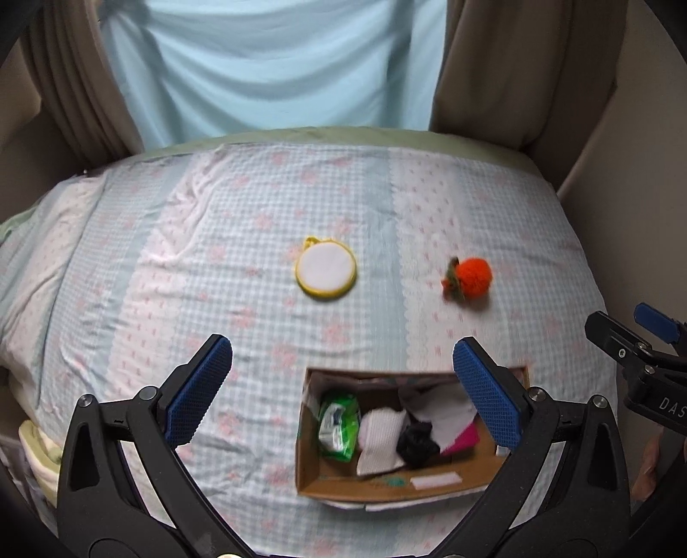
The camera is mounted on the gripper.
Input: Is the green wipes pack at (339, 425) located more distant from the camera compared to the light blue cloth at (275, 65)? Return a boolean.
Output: False
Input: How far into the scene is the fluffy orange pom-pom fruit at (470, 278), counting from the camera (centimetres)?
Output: Depth: 42.1 cm.
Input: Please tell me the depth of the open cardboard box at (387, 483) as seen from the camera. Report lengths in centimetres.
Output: About 25.7 cm.
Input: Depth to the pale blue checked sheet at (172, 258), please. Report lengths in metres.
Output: It's roughly 0.493 m from the lens.
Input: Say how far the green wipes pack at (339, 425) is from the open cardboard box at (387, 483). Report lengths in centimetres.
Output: ~10.9 cm
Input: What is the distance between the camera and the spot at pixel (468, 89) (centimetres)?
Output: It's about 58.7 cm away.
